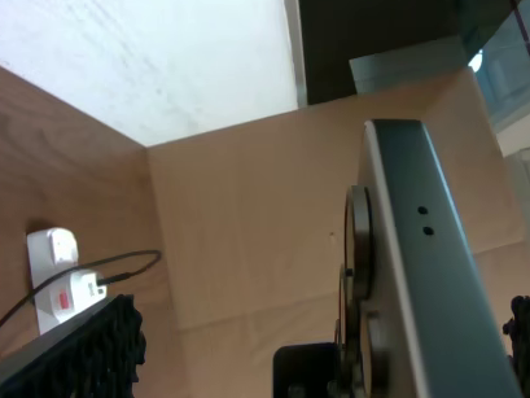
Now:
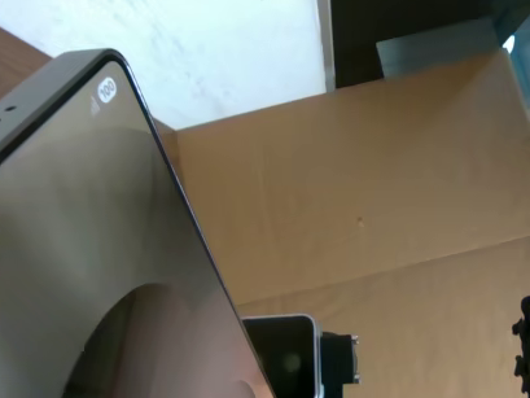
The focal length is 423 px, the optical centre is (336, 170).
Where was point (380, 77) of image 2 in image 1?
[353, 93]
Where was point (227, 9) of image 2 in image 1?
[198, 29]
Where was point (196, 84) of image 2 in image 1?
[167, 102]
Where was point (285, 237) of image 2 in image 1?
[258, 253]
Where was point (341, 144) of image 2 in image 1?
[313, 160]
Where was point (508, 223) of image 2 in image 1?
[476, 236]
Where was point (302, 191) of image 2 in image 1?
[275, 206]
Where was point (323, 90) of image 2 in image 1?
[294, 106]
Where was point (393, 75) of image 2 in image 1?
[366, 91]
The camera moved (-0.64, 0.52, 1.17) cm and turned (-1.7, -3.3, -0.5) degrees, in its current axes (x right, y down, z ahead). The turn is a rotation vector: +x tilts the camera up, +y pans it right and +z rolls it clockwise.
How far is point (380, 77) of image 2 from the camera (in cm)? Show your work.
In image 1: (353, 93)
Lens distortion: small
Without the rotation = (353, 93) rotated by (1.7, 3.3, 0.5) degrees = (378, 80)
Shift in y = 80 - 77 = 3 px, too small to triangulate
Depth ≈ 91.7 cm
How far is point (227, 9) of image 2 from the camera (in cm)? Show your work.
In image 1: (198, 29)
Lens distortion: small
Without the rotation = (198, 29) rotated by (1.7, 3.3, 0.5) degrees = (224, 16)
Shift in y = 16 - 9 = 7 px, too small to triangulate
Depth ≈ 54.2 cm
